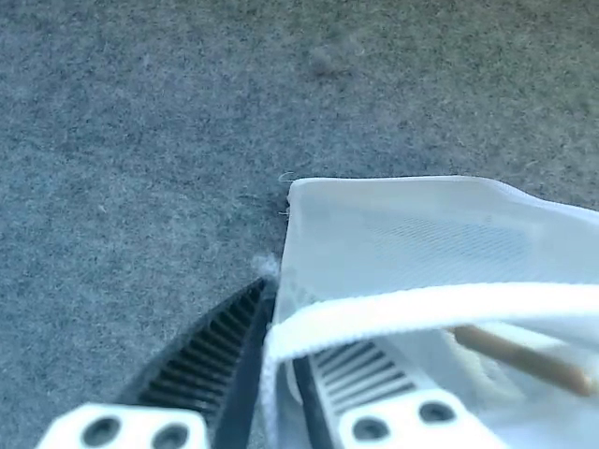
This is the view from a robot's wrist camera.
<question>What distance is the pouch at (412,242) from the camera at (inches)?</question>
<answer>10.7 inches</answer>
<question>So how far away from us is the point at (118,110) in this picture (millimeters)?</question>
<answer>291 millimeters</answer>
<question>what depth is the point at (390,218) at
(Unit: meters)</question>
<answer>0.275 meters</answer>
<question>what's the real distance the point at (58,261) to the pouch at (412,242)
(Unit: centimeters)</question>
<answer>22.8 centimeters</answer>
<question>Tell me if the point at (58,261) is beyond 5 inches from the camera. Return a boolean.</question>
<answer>true</answer>
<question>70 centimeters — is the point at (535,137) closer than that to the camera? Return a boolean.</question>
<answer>true</answer>
